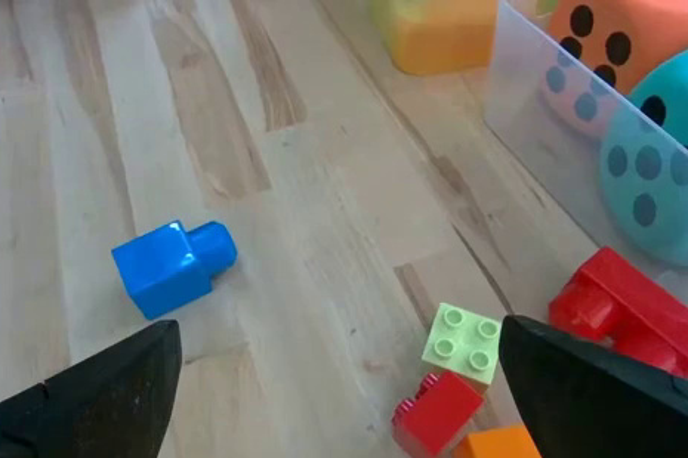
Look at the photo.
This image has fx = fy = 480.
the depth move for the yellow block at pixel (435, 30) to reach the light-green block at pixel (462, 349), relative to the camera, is closer
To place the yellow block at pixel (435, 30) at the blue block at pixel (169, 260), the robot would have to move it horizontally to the left in the image.
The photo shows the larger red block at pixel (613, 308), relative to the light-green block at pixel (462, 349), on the right.
